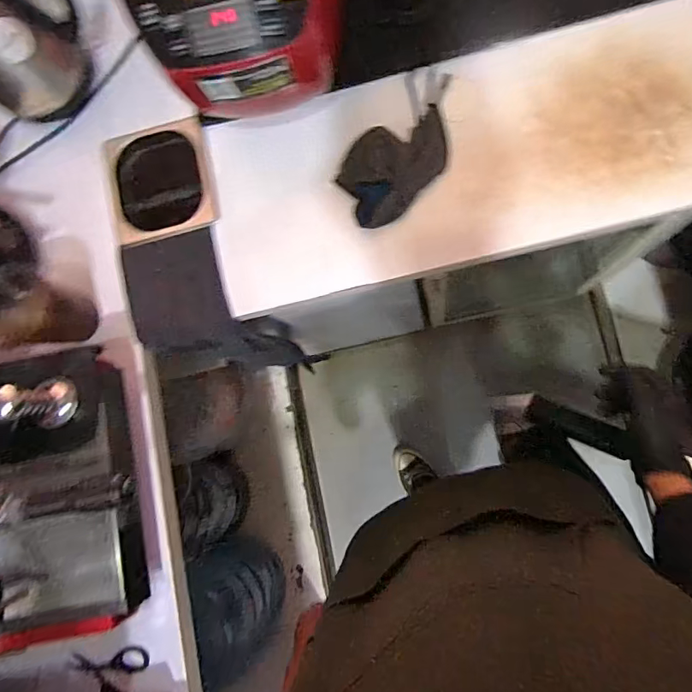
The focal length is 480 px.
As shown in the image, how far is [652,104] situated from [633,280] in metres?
0.761

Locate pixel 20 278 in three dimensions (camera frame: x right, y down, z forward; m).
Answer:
(-0.435, -0.092, 0.687)

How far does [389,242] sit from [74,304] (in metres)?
0.480

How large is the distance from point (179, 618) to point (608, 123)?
887 millimetres

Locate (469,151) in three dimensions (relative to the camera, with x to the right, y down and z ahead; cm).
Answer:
(17.5, -27.3, 65.6)

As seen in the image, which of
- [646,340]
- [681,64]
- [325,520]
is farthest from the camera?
[325,520]

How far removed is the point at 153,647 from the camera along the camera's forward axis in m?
0.655

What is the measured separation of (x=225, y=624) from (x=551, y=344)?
3.864ft

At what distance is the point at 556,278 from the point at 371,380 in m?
0.656

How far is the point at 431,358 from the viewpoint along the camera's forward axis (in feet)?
5.005

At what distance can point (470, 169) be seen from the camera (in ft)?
2.146

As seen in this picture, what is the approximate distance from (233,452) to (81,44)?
0.960 meters

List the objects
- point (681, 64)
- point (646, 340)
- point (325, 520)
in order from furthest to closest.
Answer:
point (325, 520) > point (646, 340) > point (681, 64)

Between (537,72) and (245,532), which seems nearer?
(537,72)

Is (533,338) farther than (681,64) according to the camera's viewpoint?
Yes

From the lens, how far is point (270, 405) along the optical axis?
1449 mm

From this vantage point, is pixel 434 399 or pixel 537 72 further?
pixel 434 399

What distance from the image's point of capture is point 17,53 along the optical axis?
65.7 centimetres

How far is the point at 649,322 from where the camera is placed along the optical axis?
1.273 m

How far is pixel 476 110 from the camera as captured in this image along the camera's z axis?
65.8cm

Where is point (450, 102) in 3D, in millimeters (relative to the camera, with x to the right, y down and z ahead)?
(150, -346, 664)

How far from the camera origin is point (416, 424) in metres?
1.538

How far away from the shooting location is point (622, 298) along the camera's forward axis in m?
1.294
